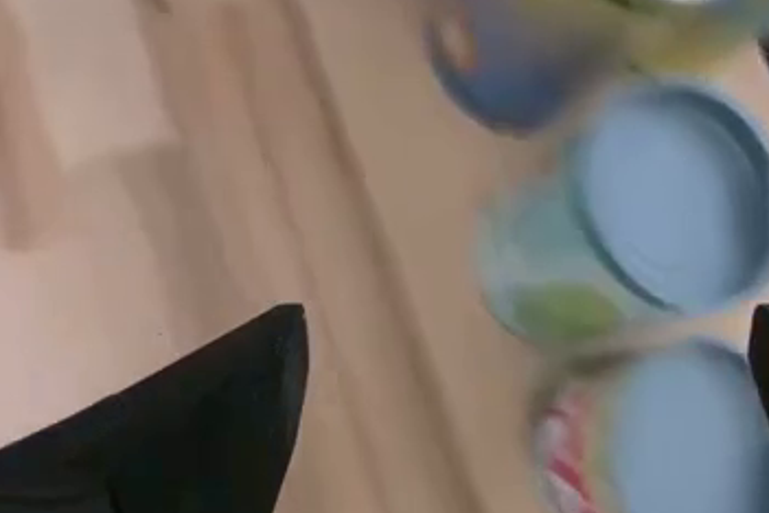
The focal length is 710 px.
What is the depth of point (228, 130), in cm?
27.8
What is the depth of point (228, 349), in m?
0.086
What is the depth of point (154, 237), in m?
0.257
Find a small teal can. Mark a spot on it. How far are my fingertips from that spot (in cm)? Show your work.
Where the fingertips would meet: pixel (541, 328), depth ≈ 10.9 cm
Small teal can: pixel (640, 237), depth ≈ 17.6 cm
Ahead = object depth − fingertip depth = 17.6 − 10.9 = 6.7 cm
Right of the fingertips ≈ 3.1 cm
Down from the fingertips ≈ -1.1 cm
Total distance = √(ahead² + right² + down²) = √(6.7² + 3.1² + (-1.1)²) = 7.5 cm
